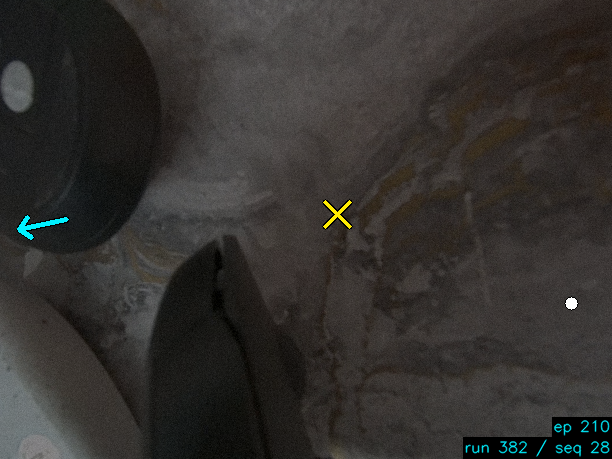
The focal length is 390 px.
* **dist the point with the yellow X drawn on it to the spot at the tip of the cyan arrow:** 7.9 cm
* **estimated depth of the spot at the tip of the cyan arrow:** 8.4 cm
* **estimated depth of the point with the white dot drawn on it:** 9.7 cm
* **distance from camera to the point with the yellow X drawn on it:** 10.3 cm
